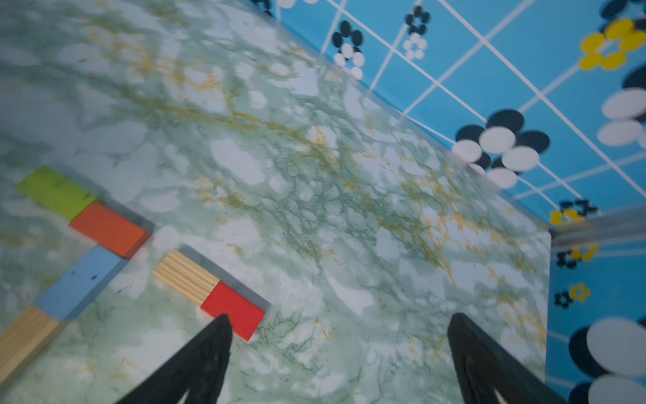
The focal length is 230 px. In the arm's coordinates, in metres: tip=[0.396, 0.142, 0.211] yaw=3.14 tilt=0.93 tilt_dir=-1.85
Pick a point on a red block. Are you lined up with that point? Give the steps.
Red block: pixel (223, 302)
Going straight down, the gripper lands at: (278, 311)
Gap right in the picture ≈ -0.061 m
Gap up in the picture ≈ 0.009 m
Picture right, in the arm's axes = (cos(yaw), sin(yaw)) = (cos(3.14), sin(3.14)) = (-1.000, 0.002)
Picture up, in the arm's axes = (-sin(yaw), cos(yaw)) = (-0.002, -1.000)
Move = gap right · picture right + gap up · picture up = -0.061 · (-1.000, 0.002) + 0.009 · (-0.002, -1.000) = (0.061, -0.009) m
Goal = tip + move = (0.396, 0.142) + (0.061, -0.009) = (0.457, 0.133) m
Distance to move = √(0.061² + (-0.009)²) = 0.062 m
Lined up (within 0.02 m)? 0.062 ≥ 0.02, so no
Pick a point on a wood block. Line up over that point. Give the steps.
Wood block: pixel (97, 222)
Going straight down, the gripper lands at: (278, 311)
Gap right in the picture ≈ -0.191 m
Gap up in the picture ≈ 0.078 m
Picture right, in the arm's axes = (cos(yaw), sin(yaw)) = (cos(3.14), sin(3.14)) = (-1.000, 0.002)
Picture up, in the arm's axes = (-sin(yaw), cos(yaw)) = (-0.002, -1.000)
Move = gap right · picture right + gap up · picture up = -0.191 · (-1.000, 0.002) + 0.078 · (-0.002, -1.000) = (0.191, -0.078) m
Goal = tip + move = (0.396, 0.142) + (0.191, -0.078) = (0.587, 0.064) m
Distance to move = √(0.191² + (-0.078)²) = 0.206 m
Already lined up (within 0.02 m)? 0.206 ≥ 0.02, so no
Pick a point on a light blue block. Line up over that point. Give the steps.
Light blue block: pixel (77, 288)
Going straight down, the gripper lands at: (278, 311)
Gap right in the picture ≈ -0.186 m
Gap up in the picture ≈ 0.019 m
Picture right, in the arm's axes = (cos(yaw), sin(yaw)) = (cos(3.14), sin(3.14)) = (-1.000, 0.002)
Picture up, in the arm's axes = (-sin(yaw), cos(yaw)) = (-0.002, -1.000)
Move = gap right · picture right + gap up · picture up = -0.186 · (-1.000, 0.002) + 0.019 · (-0.002, -1.000) = (0.186, -0.019) m
Goal = tip + move = (0.396, 0.142) + (0.186, -0.019) = (0.582, 0.123) m
Distance to move = √(0.186² + (-0.019)²) = 0.187 m
Already lined up (within 0.02 m)? 0.187 ≥ 0.02, so no
